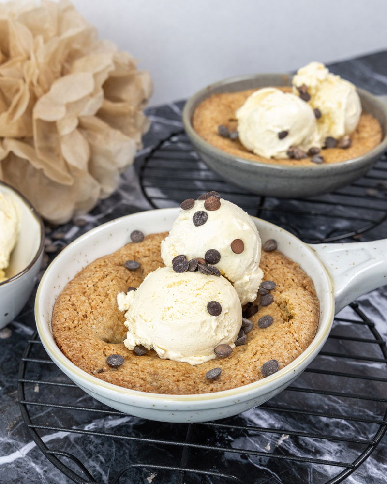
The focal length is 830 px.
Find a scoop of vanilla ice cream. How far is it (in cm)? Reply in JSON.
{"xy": [181, 314], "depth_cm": 39.3}
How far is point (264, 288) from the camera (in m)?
0.429
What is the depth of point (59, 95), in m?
0.508
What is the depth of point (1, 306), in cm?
43.4
